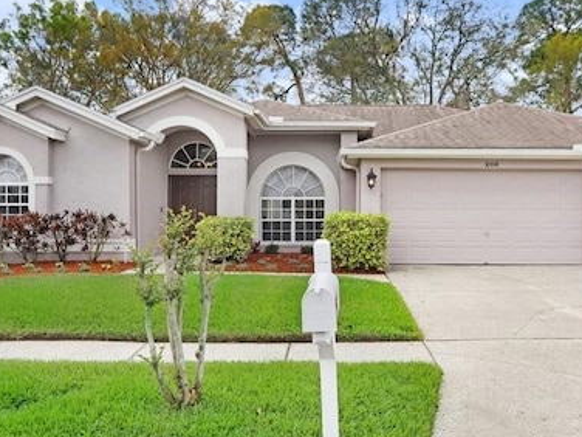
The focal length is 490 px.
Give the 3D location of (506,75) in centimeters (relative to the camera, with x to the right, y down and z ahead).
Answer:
(1269, -840, 2774)

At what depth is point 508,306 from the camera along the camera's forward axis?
7.10 meters

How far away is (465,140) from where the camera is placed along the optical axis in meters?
11.5

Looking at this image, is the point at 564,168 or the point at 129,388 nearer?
the point at 129,388

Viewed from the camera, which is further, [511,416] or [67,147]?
[67,147]

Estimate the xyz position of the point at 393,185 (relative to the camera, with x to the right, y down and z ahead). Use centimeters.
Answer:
(249, -80, 1162)

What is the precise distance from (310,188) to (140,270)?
10.7m

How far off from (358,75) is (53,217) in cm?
1970

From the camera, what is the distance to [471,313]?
6.71 metres

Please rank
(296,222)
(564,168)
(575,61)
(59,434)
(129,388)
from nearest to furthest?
1. (59,434)
2. (129,388)
3. (564,168)
4. (296,222)
5. (575,61)

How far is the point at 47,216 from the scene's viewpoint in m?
11.7

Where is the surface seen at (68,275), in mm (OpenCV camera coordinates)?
(-4267, 1086, 9971)

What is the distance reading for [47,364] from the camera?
4970 millimetres

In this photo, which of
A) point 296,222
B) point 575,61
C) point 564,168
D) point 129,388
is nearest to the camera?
point 129,388

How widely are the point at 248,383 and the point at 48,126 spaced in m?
10.3

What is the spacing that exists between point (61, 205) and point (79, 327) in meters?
7.19

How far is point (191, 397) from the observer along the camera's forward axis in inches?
147

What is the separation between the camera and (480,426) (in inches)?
136

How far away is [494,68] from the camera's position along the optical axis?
89.3 ft

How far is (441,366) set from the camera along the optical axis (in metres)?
4.70

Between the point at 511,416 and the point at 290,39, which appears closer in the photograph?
the point at 511,416

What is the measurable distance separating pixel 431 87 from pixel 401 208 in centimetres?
1822

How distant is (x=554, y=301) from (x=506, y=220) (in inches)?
171
